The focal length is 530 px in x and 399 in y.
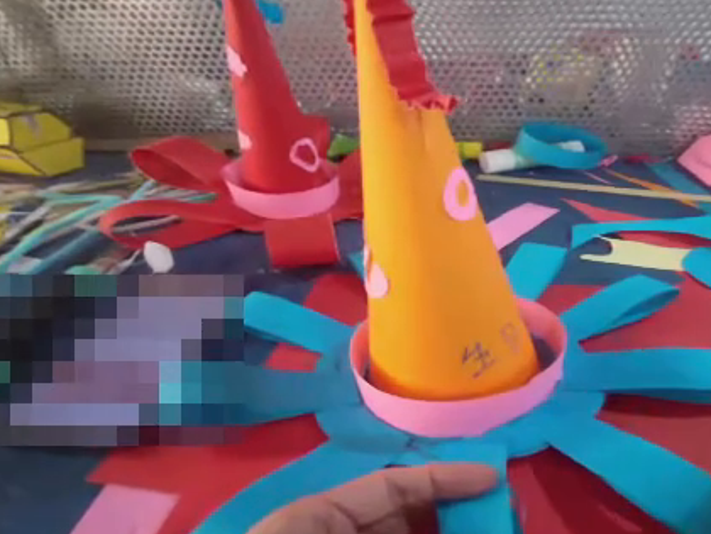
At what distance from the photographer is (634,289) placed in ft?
1.049

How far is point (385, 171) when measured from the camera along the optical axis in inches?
7.66

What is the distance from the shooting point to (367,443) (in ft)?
0.850

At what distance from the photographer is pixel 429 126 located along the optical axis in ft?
0.600

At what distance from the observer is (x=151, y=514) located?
0.846 feet

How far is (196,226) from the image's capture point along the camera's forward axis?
493 mm

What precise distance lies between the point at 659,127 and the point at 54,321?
637mm

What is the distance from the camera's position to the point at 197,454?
286 millimetres

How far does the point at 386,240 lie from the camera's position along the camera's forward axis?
214 mm

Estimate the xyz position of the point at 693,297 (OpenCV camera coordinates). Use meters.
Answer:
(0.232, 0.028, 0.332)

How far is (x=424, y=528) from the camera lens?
214 mm

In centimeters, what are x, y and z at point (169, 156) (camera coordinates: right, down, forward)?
(-16.9, -13.7, 53.8)

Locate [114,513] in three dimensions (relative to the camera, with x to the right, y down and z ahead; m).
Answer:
(-0.105, 0.147, 0.263)

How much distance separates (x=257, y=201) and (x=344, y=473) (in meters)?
0.347
